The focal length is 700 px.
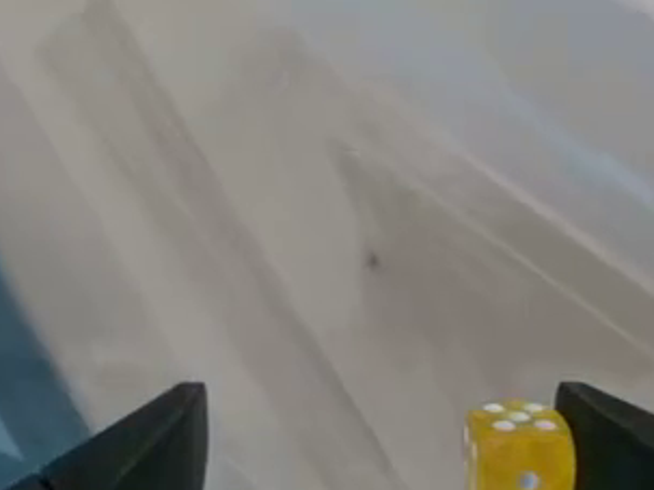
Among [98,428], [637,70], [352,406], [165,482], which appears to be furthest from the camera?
[98,428]

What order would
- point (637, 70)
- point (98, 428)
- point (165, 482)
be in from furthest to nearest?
point (98, 428) → point (637, 70) → point (165, 482)

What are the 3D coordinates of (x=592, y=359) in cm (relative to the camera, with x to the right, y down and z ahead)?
(7.7, 3.3, 20.2)

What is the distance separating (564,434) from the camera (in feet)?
0.327

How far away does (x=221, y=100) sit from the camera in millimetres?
231

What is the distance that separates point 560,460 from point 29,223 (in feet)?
0.703

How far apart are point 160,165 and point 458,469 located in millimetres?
139

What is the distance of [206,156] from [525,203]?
103mm

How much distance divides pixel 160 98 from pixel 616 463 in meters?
0.192

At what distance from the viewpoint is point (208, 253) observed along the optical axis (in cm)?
23.5

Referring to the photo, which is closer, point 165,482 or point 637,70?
point 165,482

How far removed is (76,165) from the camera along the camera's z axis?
0.248 metres

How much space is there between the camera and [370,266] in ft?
0.719

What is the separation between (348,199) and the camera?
0.723 ft

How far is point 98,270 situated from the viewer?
24.7 centimetres

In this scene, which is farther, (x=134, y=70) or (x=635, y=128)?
(x=134, y=70)

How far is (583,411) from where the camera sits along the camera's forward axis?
3.79 inches

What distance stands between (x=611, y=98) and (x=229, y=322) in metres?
0.135

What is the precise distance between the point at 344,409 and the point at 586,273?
0.085m

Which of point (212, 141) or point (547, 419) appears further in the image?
point (212, 141)

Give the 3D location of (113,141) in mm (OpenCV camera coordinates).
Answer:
(-73, -35, 243)

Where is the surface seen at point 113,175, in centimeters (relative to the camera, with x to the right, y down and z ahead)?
(-7.4, -2.3, 24.4)

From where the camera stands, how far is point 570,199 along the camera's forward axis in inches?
7.94
